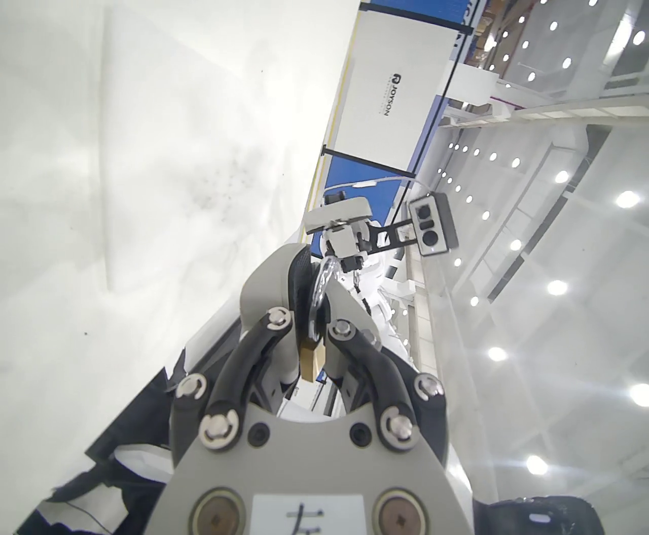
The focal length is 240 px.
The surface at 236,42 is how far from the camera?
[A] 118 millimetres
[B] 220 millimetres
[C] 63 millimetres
B
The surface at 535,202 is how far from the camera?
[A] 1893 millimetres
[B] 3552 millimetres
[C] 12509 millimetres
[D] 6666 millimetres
D
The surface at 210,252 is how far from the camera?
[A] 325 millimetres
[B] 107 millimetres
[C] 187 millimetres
A
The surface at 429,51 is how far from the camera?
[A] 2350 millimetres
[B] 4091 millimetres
A
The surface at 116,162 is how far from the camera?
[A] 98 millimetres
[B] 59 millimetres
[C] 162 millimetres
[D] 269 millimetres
C
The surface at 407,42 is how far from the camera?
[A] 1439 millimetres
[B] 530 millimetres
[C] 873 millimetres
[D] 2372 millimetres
D
